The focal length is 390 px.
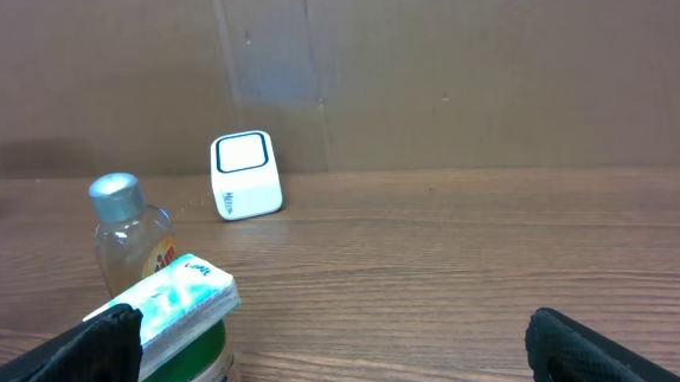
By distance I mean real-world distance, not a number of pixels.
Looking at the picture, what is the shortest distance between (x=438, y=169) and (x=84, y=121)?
66.3 cm

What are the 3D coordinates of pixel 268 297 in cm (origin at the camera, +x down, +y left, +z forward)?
(10.7, 7.2, 38.7)

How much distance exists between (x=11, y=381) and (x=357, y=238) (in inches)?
16.21

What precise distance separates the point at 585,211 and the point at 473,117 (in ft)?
0.662

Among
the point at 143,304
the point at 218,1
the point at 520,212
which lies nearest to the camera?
the point at 143,304

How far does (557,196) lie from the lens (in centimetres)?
50.0

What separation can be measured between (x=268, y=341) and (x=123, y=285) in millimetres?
126

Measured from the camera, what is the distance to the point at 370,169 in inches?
25.51

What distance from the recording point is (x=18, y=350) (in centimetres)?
35.8

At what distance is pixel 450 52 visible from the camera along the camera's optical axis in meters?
0.540

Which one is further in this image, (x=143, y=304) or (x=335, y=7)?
(x=335, y=7)

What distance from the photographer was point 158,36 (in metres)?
0.619

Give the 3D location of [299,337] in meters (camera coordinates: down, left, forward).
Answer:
(0.127, 0.035, 0.335)

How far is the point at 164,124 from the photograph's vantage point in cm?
69.4

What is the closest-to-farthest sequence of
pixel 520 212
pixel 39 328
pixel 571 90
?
pixel 39 328 < pixel 520 212 < pixel 571 90

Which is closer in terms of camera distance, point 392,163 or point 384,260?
point 384,260

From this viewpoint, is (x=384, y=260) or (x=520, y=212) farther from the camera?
(x=520, y=212)

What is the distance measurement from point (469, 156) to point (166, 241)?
1.536ft

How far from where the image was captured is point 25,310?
40.9 centimetres

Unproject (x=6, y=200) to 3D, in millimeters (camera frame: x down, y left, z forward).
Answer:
(17, 608, 700)

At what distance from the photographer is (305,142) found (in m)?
0.651

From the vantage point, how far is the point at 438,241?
439 mm

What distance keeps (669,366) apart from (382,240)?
269 mm
